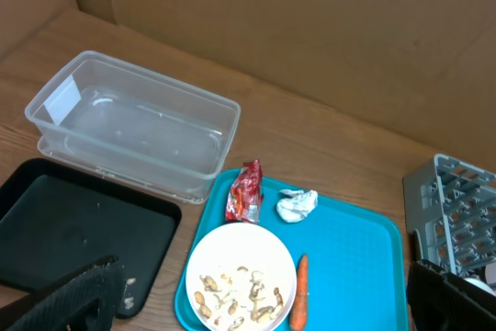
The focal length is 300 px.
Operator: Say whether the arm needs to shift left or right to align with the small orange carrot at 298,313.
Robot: right
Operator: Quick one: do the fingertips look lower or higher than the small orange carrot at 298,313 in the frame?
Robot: higher
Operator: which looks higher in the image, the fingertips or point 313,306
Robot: the fingertips
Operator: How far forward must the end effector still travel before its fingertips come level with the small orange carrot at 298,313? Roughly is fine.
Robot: ~10 in
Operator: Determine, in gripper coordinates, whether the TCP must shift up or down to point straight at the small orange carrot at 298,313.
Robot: down
